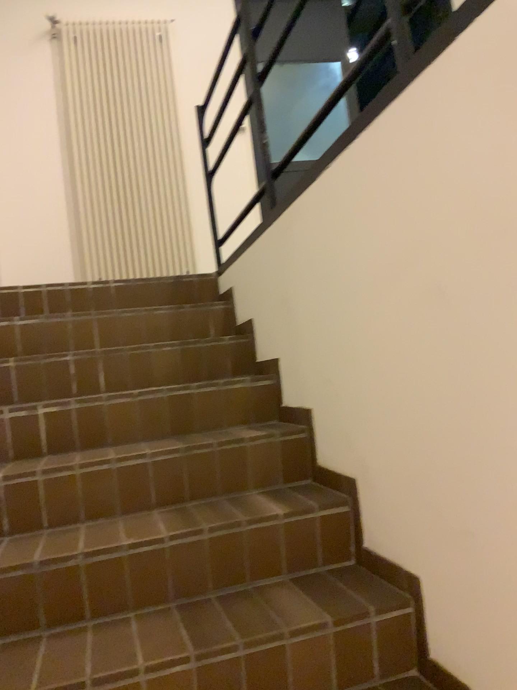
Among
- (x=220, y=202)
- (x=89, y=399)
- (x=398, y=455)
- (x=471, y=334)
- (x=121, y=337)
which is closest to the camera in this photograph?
(x=471, y=334)

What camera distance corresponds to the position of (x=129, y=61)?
4137mm

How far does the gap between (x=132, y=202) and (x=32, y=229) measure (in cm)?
71

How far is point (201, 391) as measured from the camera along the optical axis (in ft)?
6.87

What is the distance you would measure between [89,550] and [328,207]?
1.12 m

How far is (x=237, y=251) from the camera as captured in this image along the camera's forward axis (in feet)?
9.07

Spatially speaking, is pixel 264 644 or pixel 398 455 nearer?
pixel 264 644

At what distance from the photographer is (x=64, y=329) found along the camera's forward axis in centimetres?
252

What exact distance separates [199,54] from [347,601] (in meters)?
3.97

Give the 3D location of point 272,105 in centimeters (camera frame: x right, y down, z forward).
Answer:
(12, -185, 458)

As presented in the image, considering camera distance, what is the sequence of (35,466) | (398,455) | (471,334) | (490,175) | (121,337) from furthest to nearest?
(121,337)
(35,466)
(398,455)
(471,334)
(490,175)

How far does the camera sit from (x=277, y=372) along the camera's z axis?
2172mm

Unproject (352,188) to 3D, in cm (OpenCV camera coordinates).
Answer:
(25, -39, 150)

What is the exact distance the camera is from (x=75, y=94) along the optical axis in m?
4.09

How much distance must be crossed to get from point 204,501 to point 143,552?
1.05 ft

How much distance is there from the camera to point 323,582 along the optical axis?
1.49 meters

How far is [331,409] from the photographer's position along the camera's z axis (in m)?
1.76

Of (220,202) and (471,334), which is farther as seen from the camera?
(220,202)

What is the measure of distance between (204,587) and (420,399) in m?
0.76

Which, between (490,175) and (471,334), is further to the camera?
(471,334)

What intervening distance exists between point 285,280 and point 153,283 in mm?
1056

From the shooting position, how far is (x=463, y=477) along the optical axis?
1.14 metres

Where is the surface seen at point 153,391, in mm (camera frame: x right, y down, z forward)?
(-377, 194, 2088)
